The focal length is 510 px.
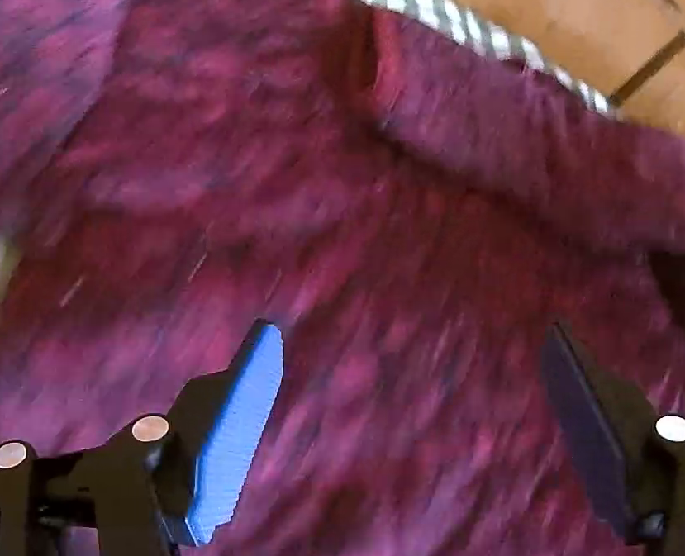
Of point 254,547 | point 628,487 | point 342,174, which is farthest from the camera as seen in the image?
point 342,174

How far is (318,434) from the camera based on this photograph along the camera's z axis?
162mm

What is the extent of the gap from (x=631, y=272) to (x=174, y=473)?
281mm

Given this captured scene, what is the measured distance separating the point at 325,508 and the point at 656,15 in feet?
1.75

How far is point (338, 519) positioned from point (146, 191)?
0.411 ft

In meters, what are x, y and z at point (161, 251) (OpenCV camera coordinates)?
(-0.060, -0.007, 0.162)

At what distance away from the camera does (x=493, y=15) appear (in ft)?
1.33

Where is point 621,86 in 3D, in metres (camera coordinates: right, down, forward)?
(0.317, -0.214, 0.490)

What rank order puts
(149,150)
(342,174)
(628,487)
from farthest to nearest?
1. (342,174)
2. (149,150)
3. (628,487)

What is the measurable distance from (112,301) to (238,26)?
14.1cm

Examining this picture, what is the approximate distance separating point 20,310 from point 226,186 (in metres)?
0.09

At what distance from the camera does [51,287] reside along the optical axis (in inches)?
5.51

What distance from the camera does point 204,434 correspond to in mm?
80

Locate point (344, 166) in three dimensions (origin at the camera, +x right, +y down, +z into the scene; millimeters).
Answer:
(0, -47, 214)

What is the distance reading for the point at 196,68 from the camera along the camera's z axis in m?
0.20

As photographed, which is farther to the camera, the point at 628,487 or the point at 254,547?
the point at 254,547

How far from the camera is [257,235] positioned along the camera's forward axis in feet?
0.60

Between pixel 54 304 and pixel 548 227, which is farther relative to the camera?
pixel 548 227

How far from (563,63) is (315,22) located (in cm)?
34.2

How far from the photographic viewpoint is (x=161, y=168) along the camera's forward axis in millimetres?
173

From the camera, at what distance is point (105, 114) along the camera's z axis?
0.17 meters

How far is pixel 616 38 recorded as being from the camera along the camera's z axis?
1.407ft

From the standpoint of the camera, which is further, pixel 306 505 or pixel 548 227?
pixel 548 227
